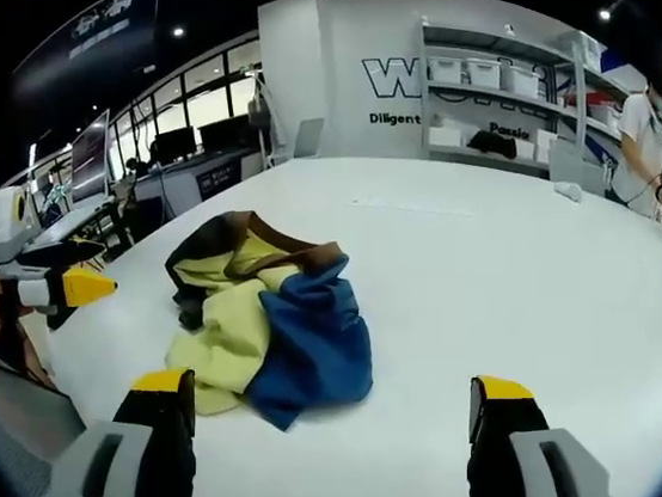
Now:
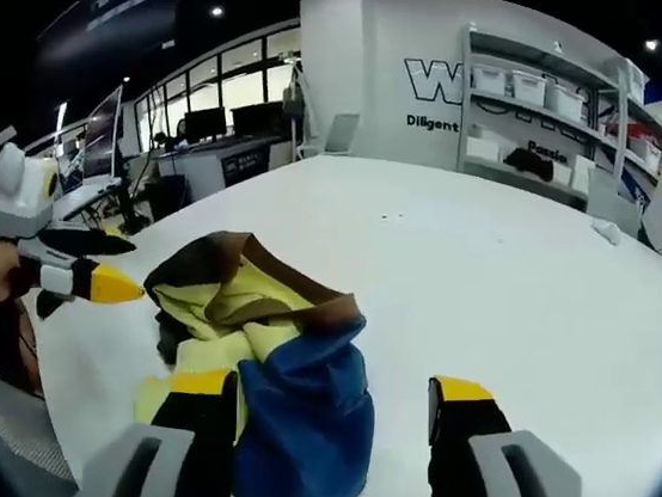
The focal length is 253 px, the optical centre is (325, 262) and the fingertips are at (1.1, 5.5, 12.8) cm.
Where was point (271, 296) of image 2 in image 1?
[274, 253]
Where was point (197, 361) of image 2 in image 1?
[221, 307]
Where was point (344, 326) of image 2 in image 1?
[332, 261]
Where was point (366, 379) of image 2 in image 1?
[357, 303]
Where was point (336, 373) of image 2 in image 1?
[334, 288]
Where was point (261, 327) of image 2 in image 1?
[271, 270]
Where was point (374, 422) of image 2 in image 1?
[370, 341]
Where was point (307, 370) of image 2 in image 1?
[313, 289]
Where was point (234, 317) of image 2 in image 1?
[249, 269]
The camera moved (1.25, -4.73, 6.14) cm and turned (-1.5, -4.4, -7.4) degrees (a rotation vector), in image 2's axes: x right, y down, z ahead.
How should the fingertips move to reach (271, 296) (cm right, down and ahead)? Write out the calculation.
In image 1: (274, 253)
Lens distortion: small
Without the rotation = (274, 253) rotated by (1.5, 4.4, 7.4) degrees = (296, 241)
Parallax in y = 241 − 296 = -55 px
Pixels from centre = 241 − 262 = -21 px
Depth = (focal length × move down − pixels from centre × move ahead) ÷ parallax = (253 × (-4.73) − (-21) × 6.14) ÷ (-55) = (-1196.69 − (-128.94)) ÷ (-55) = -1067.75 ÷ (-55) = 19.4 cm
Right of the camera ≈ -4.3 cm
Down from the camera ≈ 2.7 cm
From the fingertips = (right, down, depth) − fingertips = (-4.3, 2.7, 19.4) − (1.1, 5.5, 12.8) = (-5.4, -2.8, 6.6) cm
Between the fingers? no
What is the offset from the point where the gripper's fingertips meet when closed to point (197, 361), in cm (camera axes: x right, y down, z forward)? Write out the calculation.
In image 1: (221, 307)
Lens distortion: too large to triangulate
Depth by eye ≈ 14.5 cm
Right of the camera ≈ -8.6 cm
Down from the camera ≈ 6.7 cm
From the fingertips = (right, down, depth) − fingertips = (-8.6, 6.7, 14.5) − (1.1, 5.5, 12.8) = (-9.7, 1.2, 1.7) cm
Between the fingers? no
